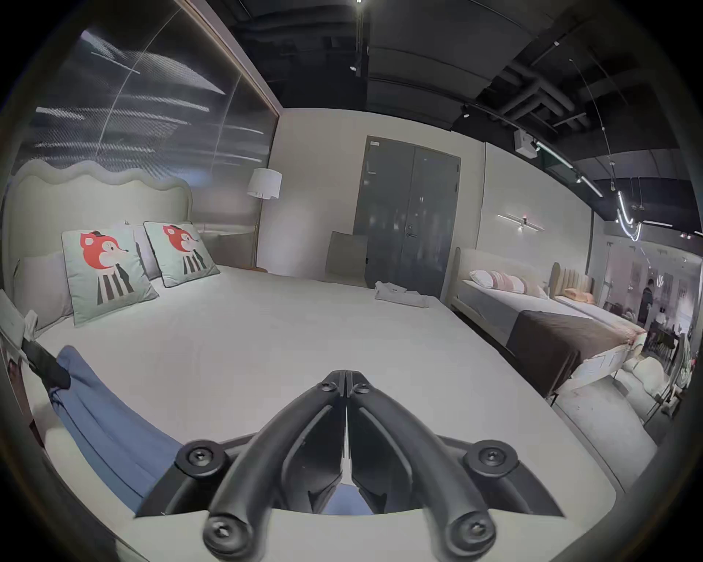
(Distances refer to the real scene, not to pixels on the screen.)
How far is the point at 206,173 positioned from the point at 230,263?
42.96 inches

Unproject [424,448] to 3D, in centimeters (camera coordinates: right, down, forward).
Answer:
(2.3, 5.3, 5.0)

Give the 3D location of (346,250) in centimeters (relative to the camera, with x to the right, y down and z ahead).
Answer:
(-5.2, -30.5, 200.9)

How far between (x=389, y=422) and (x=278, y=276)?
1.342m

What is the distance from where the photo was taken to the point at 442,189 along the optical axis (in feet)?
8.756

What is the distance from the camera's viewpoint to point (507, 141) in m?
2.403

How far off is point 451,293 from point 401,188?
1.685 metres

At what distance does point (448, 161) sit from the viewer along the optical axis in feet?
8.419

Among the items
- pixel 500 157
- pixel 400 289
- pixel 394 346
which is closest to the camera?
pixel 394 346

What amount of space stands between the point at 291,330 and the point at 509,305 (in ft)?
6.301

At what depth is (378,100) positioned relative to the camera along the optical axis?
213.1 cm

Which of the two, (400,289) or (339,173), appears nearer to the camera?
(400,289)

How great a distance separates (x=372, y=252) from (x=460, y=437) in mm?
2697

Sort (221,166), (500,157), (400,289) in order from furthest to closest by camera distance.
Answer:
(500,157), (221,166), (400,289)

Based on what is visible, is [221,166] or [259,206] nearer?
[221,166]

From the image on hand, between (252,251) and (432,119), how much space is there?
3.263 meters

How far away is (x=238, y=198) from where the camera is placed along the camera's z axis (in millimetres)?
2126

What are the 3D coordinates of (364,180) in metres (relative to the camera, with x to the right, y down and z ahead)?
(0.185, -1.416, 2.669)

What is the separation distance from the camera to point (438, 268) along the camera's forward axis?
9.612ft

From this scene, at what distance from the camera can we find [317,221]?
9.100 feet

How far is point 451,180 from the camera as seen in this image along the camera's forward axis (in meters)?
2.633

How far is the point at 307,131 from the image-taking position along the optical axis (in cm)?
250.5

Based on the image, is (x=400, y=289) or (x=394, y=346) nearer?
(x=394, y=346)
